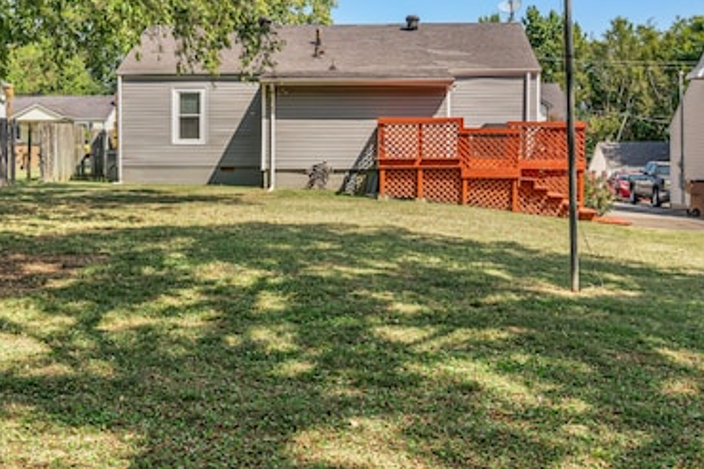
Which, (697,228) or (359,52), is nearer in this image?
(697,228)

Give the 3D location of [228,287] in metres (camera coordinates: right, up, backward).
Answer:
(-0.98, -0.41, -5.35)

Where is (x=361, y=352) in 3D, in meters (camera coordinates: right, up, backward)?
(0.04, -0.65, -3.89)

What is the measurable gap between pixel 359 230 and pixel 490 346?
5.11 meters

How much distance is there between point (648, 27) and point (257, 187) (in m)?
36.7

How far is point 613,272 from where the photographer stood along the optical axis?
7.00m

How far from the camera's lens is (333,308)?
484 centimetres

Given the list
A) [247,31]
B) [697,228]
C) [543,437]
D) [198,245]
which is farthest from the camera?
[697,228]

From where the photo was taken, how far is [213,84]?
58.5 ft

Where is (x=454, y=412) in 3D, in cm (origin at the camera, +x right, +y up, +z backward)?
(44, -77, -310)

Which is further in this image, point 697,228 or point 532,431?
point 697,228

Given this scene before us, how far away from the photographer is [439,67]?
17742 mm

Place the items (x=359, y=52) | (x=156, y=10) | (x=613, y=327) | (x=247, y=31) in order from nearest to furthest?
(x=613, y=327), (x=156, y=10), (x=247, y=31), (x=359, y=52)

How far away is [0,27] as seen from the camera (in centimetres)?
982

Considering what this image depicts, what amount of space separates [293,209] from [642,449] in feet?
30.4

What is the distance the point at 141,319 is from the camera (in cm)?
437

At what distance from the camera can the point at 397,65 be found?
17957mm

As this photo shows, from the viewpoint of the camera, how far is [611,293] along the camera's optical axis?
583 cm

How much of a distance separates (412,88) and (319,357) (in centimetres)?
1378

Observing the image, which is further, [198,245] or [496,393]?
[198,245]

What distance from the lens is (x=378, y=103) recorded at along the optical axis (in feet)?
55.4

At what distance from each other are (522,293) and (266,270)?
215cm

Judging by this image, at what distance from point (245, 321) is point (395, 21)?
702 inches
